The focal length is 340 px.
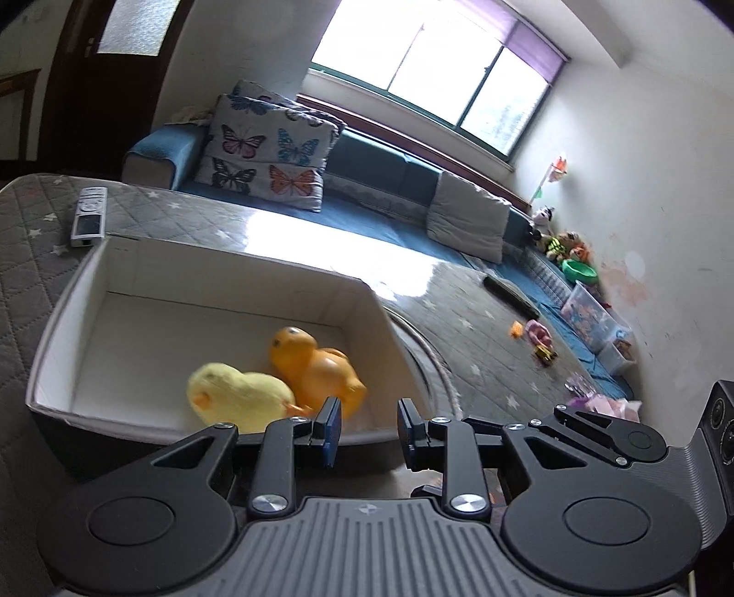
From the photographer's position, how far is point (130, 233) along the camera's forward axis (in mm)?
358

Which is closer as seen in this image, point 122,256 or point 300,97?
point 122,256

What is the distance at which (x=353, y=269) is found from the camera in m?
0.532

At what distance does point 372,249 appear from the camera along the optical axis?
621mm

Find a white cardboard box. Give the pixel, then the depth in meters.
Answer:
(230, 271), 0.306 meters

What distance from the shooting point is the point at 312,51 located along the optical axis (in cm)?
138.9

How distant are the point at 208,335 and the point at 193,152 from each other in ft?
4.134

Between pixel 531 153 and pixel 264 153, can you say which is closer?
pixel 264 153

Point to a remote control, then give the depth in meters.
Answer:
(90, 216), 0.319 meters

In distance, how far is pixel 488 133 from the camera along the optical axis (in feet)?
8.391

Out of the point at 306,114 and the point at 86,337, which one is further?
the point at 306,114

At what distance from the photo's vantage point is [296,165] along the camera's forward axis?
1437mm

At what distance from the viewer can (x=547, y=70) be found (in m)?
2.139

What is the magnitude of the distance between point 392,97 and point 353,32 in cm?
62.7

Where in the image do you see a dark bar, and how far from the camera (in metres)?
(509,294), 0.746 metres

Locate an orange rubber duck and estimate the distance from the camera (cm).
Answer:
[317, 363], 27.5 cm

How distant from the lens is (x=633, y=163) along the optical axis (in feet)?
5.337

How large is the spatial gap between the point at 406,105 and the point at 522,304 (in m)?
2.280

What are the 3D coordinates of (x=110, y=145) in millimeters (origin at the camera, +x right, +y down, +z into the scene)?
(-1554, -1063, 1382)

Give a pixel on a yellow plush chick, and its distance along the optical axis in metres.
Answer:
(239, 397), 0.213 metres

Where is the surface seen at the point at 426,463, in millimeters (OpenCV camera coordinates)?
(18, 45, 103)
